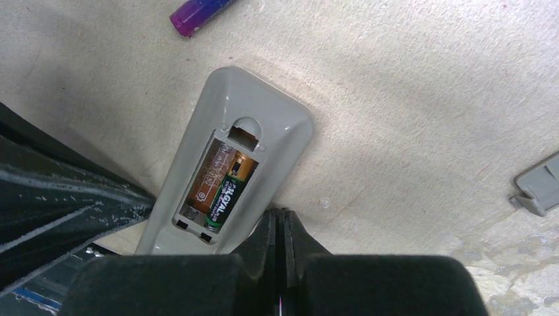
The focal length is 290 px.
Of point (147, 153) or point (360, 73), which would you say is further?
point (147, 153)

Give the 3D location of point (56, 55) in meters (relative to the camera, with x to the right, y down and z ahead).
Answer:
(-0.109, -0.051, 0.135)

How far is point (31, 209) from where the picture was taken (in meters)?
0.105

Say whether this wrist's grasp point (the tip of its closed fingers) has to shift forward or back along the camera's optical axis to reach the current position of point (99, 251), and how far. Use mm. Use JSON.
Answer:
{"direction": "forward", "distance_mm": 30}

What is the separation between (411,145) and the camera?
0.429 ft

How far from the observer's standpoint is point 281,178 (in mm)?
125

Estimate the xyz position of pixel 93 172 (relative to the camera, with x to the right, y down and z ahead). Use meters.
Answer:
(-0.082, 0.005, 0.121)

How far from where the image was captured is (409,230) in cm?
14.8

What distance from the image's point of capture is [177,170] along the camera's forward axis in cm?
12.8

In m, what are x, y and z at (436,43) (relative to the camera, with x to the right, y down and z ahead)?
(0.061, -0.048, 0.114)

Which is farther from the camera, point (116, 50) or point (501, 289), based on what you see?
point (501, 289)

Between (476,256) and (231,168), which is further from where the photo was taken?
(476,256)

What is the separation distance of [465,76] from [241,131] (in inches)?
3.76

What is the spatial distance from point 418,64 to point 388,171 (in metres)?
0.049

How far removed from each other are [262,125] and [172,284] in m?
0.086

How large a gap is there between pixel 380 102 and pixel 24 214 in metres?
0.147

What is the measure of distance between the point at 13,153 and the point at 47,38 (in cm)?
7.5

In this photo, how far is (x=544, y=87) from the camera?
11.5 centimetres

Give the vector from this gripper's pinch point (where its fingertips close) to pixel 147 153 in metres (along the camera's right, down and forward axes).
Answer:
(-0.070, -0.030, 0.001)

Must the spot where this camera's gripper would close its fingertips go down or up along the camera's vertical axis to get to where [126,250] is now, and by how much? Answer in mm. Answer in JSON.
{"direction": "down", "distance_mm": 29}

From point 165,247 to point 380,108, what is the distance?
0.404 ft

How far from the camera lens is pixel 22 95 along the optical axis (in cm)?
14.5

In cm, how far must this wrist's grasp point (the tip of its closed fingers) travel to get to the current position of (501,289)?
12.8

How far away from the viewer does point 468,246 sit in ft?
0.482

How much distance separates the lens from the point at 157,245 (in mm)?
143
